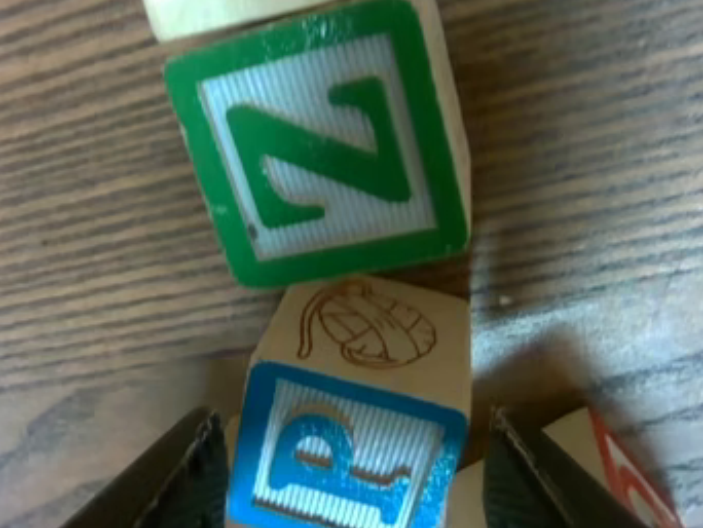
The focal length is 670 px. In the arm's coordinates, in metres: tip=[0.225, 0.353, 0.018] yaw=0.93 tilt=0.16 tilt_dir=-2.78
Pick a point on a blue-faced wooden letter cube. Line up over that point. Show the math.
Blue-faced wooden letter cube: at (348, 469)
Where the gripper would land: (350, 445)
Gap right in the image ~ 0.001 m
Gap up in the image ~ -0.001 m
Image right, in the arm's axes = (cos(yaw), sin(yaw)) = (cos(0.93), sin(0.93)) = (0.598, 0.802)
Image up, in the arm's axes = (-sin(yaw), cos(yaw)) = (-0.802, 0.598)
Move = gap right * image right + gap up * image up = 0.001 * (0.598, 0.802) + (-0.001) * (-0.802, 0.598) = (0.001, 0.000) m
Goal = tip + move = (0.225, 0.353) + (0.001, 0.000) = (0.226, 0.353) m
Distance to move = sqrt(0.001**2 + 0.000**2) = 0.001 m
Lined up already (within 0.02 m)? 0.001 < 0.02, so yes
